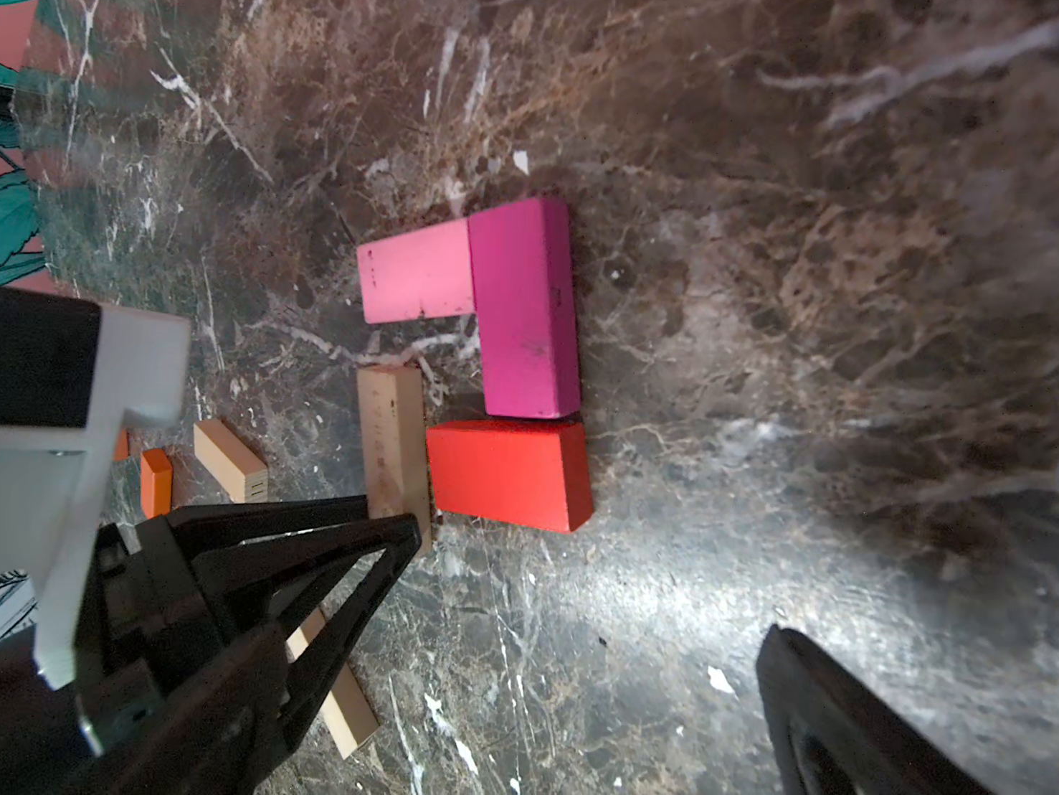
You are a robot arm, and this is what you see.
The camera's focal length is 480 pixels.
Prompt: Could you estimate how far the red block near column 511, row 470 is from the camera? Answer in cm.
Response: ~15.7 centimeters

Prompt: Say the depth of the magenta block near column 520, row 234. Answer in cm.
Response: ~14.1 centimeters

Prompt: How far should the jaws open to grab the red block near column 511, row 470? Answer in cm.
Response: ~3.2 centimeters

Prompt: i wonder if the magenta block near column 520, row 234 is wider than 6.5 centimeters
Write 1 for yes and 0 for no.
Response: 0

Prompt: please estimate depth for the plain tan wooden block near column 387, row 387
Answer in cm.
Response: ~19.4 centimeters

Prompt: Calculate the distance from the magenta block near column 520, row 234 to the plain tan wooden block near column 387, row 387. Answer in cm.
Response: ~8.6 centimeters

